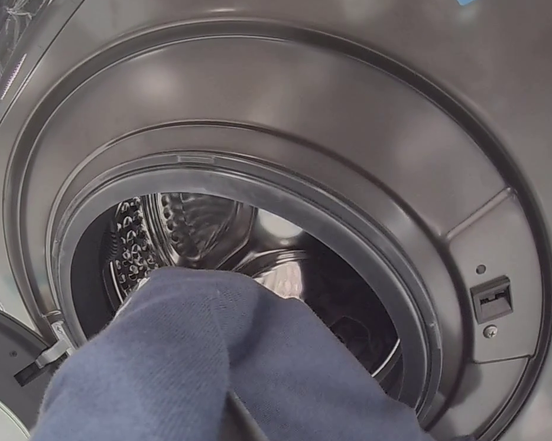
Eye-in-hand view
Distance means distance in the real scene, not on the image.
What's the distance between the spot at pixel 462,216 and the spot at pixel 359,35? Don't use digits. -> Nine centimetres
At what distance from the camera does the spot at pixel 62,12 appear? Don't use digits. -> Thirteen centimetres
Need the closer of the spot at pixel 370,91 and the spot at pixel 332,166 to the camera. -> The spot at pixel 370,91
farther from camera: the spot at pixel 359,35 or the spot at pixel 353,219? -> The spot at pixel 353,219
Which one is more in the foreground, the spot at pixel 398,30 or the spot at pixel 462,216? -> The spot at pixel 398,30
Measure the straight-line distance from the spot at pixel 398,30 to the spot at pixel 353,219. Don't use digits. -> Nine centimetres
